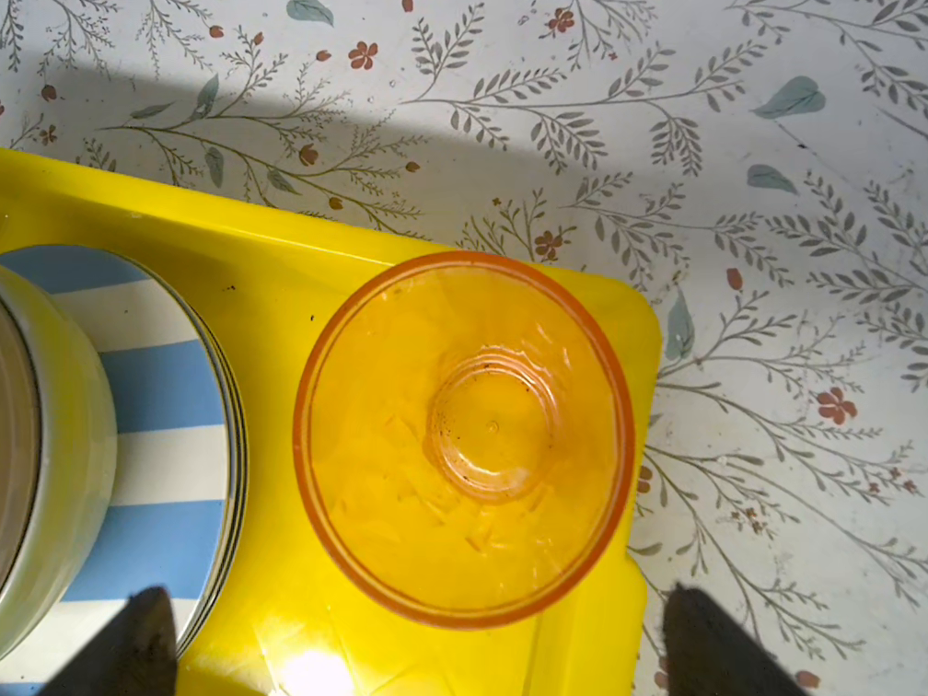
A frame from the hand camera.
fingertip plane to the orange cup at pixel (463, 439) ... 16 centimeters
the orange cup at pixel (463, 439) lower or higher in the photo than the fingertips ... higher
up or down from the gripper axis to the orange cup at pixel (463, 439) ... down
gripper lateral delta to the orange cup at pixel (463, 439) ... right: 2 centimeters
